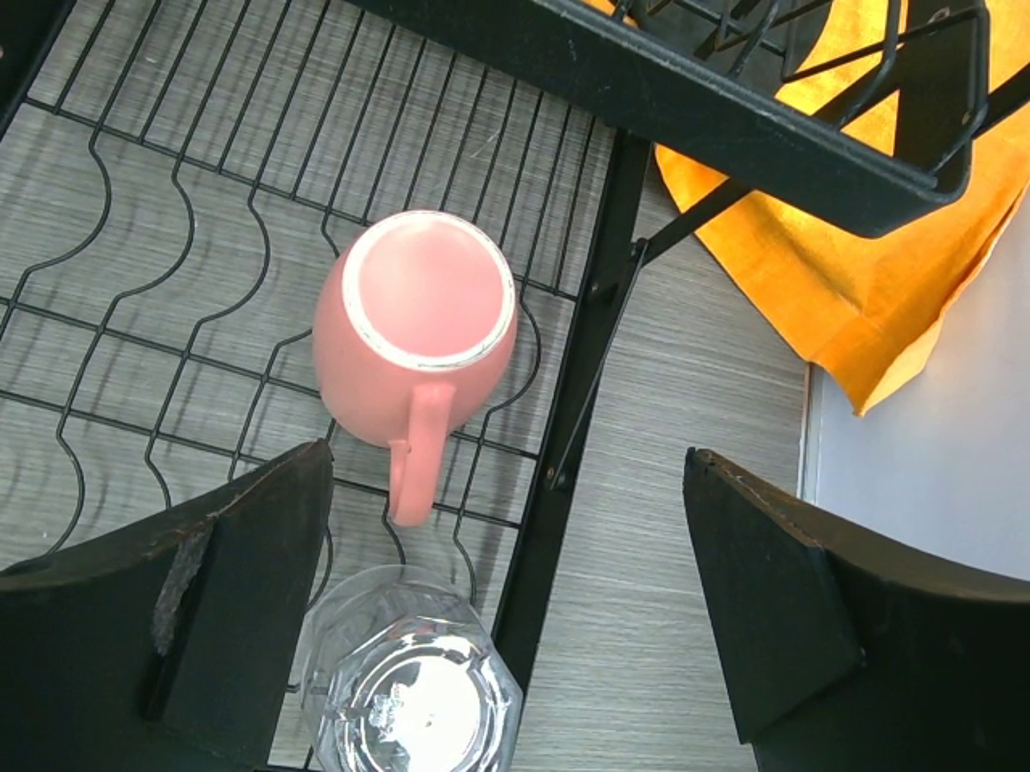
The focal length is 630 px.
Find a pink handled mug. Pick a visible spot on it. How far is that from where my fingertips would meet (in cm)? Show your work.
Where the fingertips would meet: pixel (505, 461), depth: about 14.9 cm
Pink handled mug: pixel (416, 325), depth: about 20.6 cm
Forward = object depth - fingertip depth = 20.6 - 14.9 = 5.7 cm
Right of the fingertips: about -3.0 cm
Down from the fingertips: about -3.8 cm
Distance = sqrt(forward^2 + right^2 + down^2) = sqrt(5.7^2 + (-3.0)^2 + (-3.8)^2) = 7.5 cm
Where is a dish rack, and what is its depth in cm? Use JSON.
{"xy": [198, 151], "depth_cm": 31.0}
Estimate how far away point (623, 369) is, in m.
0.366
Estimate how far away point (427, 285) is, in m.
0.210
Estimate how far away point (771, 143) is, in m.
0.107
